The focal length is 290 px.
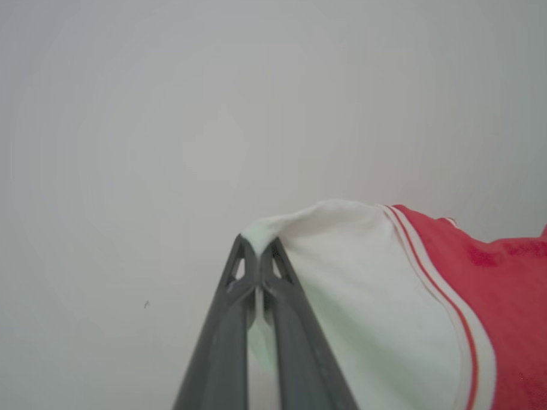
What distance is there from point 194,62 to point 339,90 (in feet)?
0.55

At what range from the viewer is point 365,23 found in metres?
0.34

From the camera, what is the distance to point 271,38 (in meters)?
0.33

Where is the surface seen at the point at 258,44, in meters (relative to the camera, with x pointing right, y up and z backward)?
(-0.017, 0.182, -0.324)

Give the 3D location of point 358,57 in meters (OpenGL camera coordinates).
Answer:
(0.099, 0.172, -0.338)

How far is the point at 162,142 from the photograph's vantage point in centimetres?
31.6

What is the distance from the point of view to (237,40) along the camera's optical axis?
0.32 metres

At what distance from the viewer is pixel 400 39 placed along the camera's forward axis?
340mm

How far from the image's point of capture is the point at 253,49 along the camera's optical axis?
324 millimetres

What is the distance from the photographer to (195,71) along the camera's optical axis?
316 mm

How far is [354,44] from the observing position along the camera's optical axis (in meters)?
0.34

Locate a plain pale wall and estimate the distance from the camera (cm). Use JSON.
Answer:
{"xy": [115, 138], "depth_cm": 30.4}
